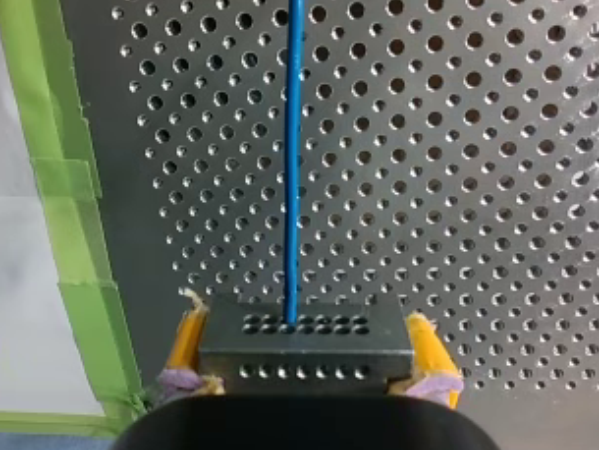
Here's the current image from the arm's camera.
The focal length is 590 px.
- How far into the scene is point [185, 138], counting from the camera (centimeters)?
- Maybe 36.0 centimeters.
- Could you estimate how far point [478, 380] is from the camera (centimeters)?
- The depth is 41.1 centimeters.
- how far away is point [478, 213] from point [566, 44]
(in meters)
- It comes to 0.102 meters.
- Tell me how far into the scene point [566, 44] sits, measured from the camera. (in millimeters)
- 309 millimeters or so.
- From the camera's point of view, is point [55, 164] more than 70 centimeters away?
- No
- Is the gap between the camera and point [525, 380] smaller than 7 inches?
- No
